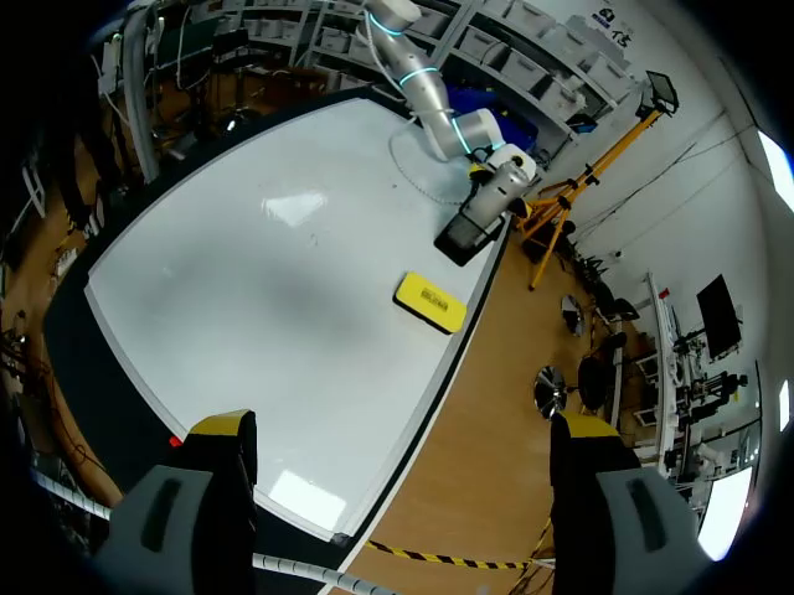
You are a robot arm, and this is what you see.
Along whichever side is longest, how long is the yellow eraser located at (431,304)?
1) 11.5 centimeters
2) 5.6 centimeters

1

Camera-to-yellow eraser located at (431,304) range?
1) 38.4 centimeters
2) 78.9 centimeters

1

